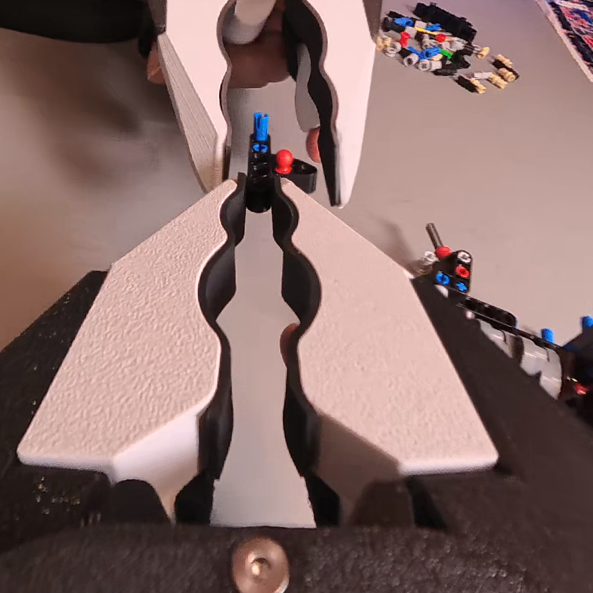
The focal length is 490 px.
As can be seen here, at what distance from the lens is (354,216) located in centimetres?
24.5

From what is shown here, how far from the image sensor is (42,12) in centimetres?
26.3

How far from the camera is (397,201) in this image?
0.259 m

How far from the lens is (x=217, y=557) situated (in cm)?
5.5

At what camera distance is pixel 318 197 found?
0.248 m

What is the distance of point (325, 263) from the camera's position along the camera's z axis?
0.099 metres

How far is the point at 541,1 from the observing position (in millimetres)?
456

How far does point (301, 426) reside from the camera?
0.077 meters
